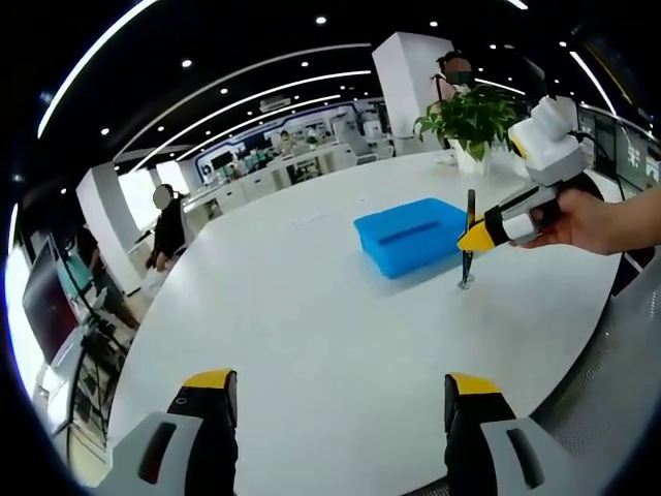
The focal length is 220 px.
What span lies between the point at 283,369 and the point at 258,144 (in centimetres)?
549.2

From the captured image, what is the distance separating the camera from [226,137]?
163.61 inches

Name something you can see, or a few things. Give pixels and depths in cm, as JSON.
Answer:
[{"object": "potted plant", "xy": [473, 114], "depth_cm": 44.3}, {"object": "blue container", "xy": [411, 236], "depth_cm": 37.9}, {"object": "white table", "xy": [300, 310], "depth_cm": 30.3}, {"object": "tweezers", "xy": [468, 264], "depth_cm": 23.6}]

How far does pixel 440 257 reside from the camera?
0.308m

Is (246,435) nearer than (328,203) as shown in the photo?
Yes

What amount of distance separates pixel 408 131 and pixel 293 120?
10.245 feet

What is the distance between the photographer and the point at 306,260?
0.408 meters

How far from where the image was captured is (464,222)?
315 mm

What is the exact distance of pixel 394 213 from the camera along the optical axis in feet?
1.229

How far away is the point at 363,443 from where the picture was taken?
0.144 meters

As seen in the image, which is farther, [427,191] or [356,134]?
[356,134]

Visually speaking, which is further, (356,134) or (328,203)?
(356,134)

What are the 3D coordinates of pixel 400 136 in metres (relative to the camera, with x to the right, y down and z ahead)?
(0.863, -1.968, 2.759)

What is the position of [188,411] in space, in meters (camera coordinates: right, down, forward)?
(-0.060, 0.056, 0.055)

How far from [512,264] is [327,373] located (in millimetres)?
305

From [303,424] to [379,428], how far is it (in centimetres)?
7.3

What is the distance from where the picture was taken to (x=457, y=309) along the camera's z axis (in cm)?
23.4

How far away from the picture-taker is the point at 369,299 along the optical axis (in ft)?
0.946
